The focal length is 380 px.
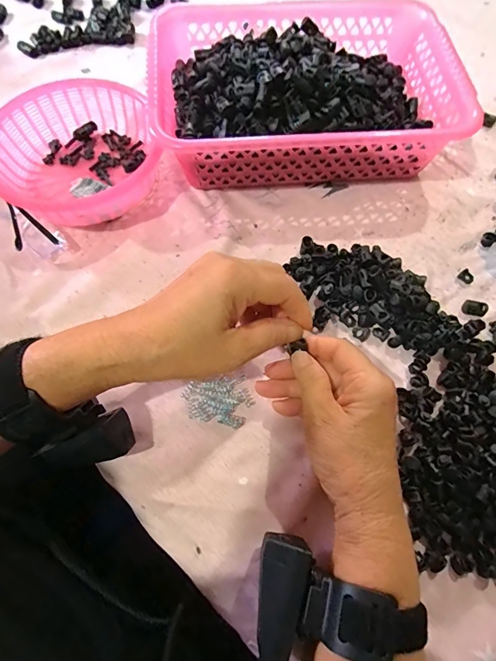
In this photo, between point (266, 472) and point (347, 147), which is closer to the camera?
point (266, 472)

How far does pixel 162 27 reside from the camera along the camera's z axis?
41.4 cm

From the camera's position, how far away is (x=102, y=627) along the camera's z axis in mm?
270

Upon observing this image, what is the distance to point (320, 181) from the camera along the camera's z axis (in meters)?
0.415

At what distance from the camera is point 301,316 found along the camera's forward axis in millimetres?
271

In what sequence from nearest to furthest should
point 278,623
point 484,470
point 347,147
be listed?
point 278,623
point 484,470
point 347,147

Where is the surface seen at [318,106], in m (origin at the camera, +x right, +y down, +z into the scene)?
(0.066, -0.208, 0.367)

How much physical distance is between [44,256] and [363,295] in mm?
303

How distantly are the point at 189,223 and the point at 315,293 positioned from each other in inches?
5.84

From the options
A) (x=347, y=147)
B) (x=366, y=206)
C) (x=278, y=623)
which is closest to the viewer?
(x=278, y=623)

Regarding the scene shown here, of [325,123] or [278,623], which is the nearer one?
[278,623]

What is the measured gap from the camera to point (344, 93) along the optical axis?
0.371 m

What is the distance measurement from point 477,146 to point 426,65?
10.5 centimetres

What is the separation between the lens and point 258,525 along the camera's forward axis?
0.269 m

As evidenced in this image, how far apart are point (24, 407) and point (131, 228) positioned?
8.76 inches

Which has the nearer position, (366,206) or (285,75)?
(285,75)

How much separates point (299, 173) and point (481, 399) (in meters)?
0.274

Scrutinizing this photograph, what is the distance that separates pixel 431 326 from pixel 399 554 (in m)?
0.196

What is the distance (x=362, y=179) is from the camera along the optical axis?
42.0cm

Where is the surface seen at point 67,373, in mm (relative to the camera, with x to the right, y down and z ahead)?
(-105, 26, 223)

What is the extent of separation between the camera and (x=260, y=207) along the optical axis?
0.404 m

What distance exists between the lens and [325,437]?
23.8cm

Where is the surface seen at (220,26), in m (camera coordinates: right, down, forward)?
(-0.030, -0.334, 0.443)
